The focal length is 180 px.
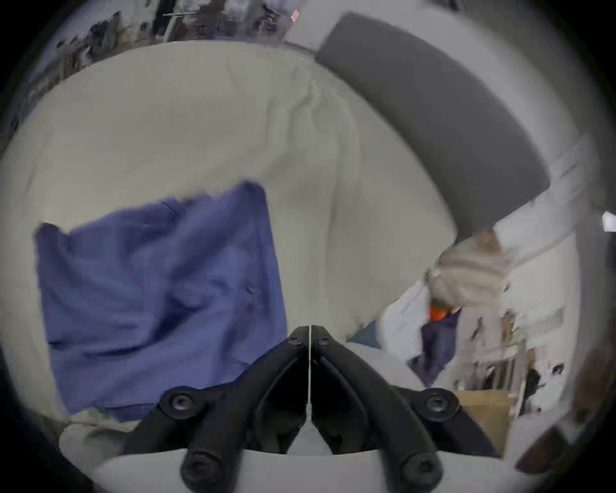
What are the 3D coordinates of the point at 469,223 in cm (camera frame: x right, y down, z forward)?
(64.3, -9.5, 54.2)

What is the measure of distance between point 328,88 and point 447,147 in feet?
1.798

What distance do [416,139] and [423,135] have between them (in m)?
0.040

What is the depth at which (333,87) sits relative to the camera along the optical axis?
1.980 ft

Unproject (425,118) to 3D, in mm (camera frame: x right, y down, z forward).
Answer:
(505, -555, 552)

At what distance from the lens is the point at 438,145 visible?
56.1 cm

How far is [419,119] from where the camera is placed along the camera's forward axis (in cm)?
57.6

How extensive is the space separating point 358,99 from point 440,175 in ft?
1.756

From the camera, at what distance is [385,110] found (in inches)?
26.94

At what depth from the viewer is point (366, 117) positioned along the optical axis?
1.960 feet

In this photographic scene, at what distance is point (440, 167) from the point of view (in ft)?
1.917

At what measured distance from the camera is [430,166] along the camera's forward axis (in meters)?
0.622

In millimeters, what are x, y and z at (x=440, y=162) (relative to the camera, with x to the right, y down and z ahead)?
(551, -354, 579)

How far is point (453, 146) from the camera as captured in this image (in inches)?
20.09

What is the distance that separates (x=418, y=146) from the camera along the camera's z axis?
2.068 feet
